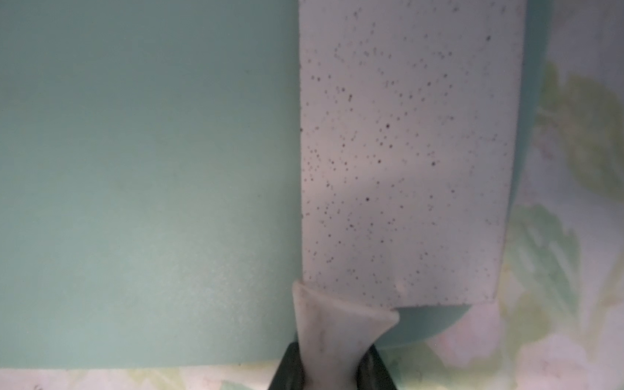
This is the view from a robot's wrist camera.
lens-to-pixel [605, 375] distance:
9.2 centimeters.
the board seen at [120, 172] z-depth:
9.1 centimeters.
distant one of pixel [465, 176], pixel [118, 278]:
Pixel [118, 278].
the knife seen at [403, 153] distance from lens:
7.9 centimeters.
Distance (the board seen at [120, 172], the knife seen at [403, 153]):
9.8 centimeters.
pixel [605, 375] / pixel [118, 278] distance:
19.6 centimeters.
